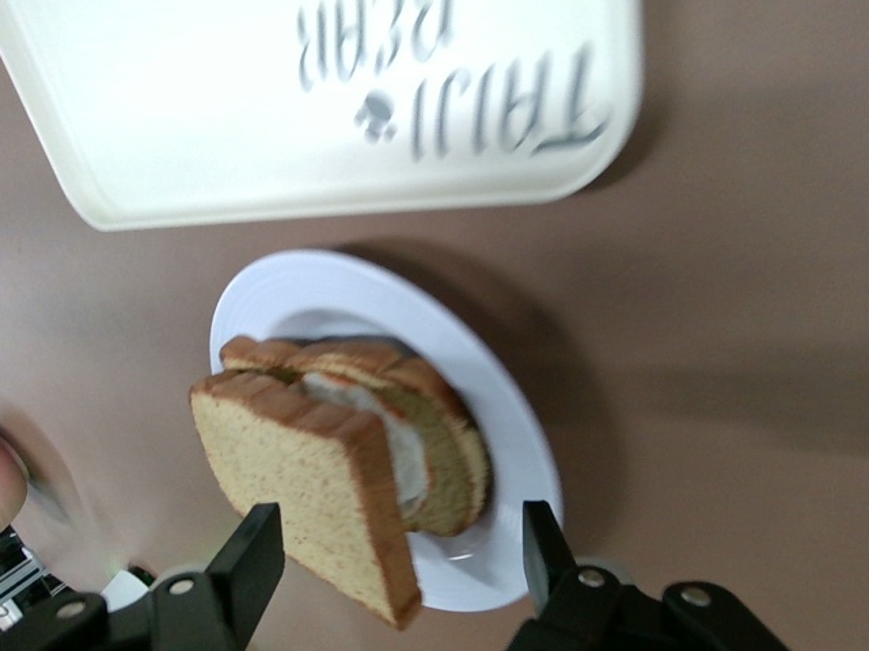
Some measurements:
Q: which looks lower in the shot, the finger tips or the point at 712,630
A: The point at 712,630.
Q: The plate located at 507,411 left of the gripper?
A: No.
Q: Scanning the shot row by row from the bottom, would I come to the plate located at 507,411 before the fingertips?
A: No.
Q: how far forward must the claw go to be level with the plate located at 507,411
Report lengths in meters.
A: About 0.054 meters.
